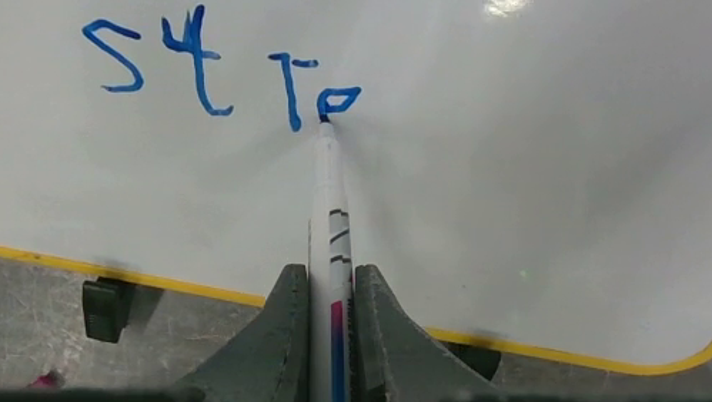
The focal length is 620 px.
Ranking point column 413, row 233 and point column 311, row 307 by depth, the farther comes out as point column 413, row 233.
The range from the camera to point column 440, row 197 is 0.20 meters.
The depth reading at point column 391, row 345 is 0.09 meters.
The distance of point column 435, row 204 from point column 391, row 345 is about 0.11 meters.
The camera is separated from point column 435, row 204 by 0.20 meters.
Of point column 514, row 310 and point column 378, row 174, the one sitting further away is point column 514, row 310.
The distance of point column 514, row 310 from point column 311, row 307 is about 0.13 meters.
